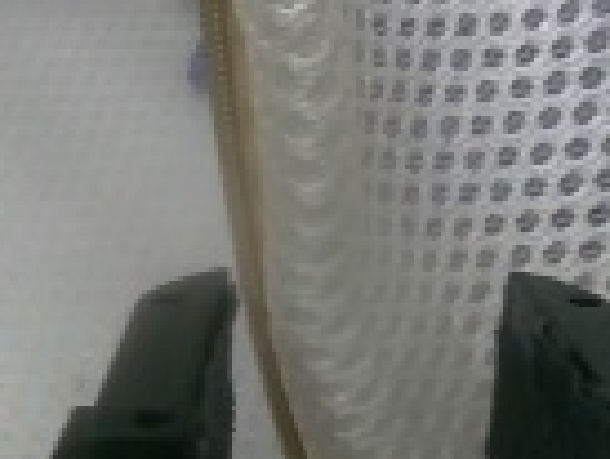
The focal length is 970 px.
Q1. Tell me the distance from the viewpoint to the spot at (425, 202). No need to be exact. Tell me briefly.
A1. Looks like 126 millimetres.

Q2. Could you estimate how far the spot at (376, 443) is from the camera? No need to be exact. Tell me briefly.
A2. That's 115 millimetres.

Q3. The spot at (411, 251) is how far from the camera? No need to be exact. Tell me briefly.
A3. It's 125 millimetres away.

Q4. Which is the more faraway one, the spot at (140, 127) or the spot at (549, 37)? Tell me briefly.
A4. My answer is the spot at (140, 127).

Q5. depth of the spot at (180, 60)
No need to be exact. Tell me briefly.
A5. 182 millimetres or so.

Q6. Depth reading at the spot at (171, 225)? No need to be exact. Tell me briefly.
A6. Roughly 166 millimetres.

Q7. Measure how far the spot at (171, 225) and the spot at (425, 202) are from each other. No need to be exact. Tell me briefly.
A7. Roughly 55 millimetres in a straight line.

